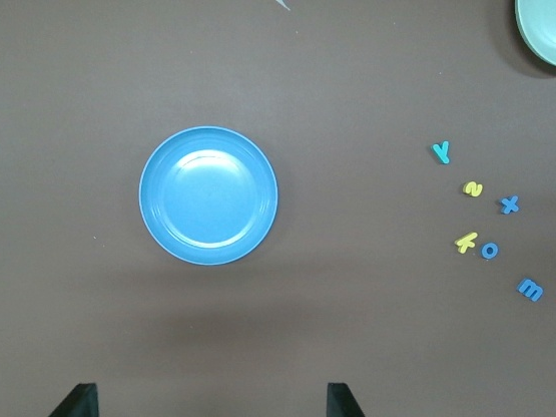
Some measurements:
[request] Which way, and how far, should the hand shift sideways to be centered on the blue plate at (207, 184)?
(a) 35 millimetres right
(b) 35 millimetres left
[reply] (b)
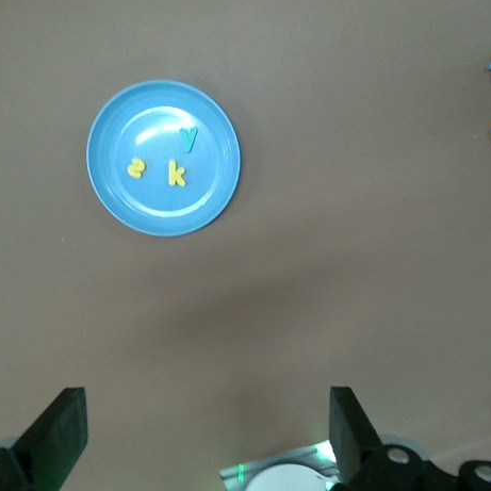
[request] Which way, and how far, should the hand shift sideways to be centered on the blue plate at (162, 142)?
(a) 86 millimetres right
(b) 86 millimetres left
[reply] (b)
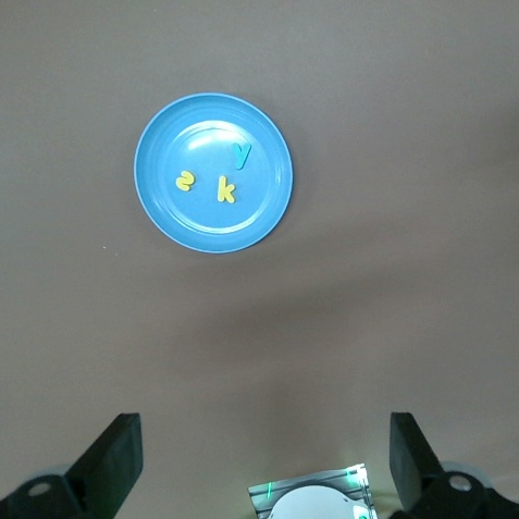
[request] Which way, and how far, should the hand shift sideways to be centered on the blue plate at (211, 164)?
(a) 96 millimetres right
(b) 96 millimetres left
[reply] (b)
